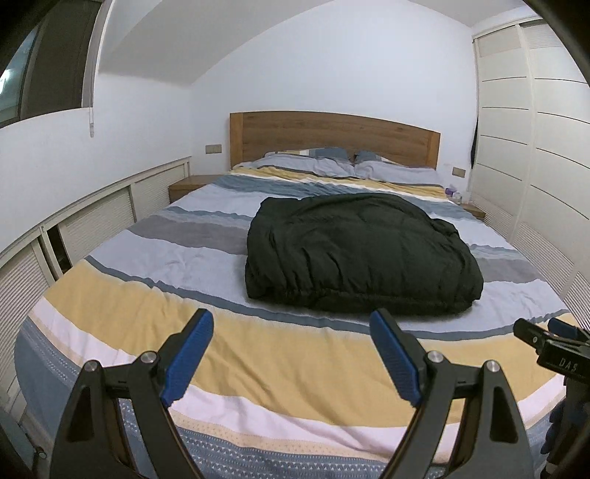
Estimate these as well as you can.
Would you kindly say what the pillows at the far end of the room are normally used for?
Resting the head while sleeping
Less than 3000 millimeters from the camera: is that where the wooden headboard at x=332, y=137 is? Answer yes or no.
yes
So how far away from us is the bed at x=258, y=354 in this picture, in millimetres?
~324 millimeters
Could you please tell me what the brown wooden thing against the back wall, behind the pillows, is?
A headboard
Can you tell how far point x=134, y=128 is from the camera, in millimetres?
~1123 millimeters
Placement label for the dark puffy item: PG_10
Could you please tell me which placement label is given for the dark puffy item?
PG_10
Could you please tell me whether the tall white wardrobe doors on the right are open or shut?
Shut
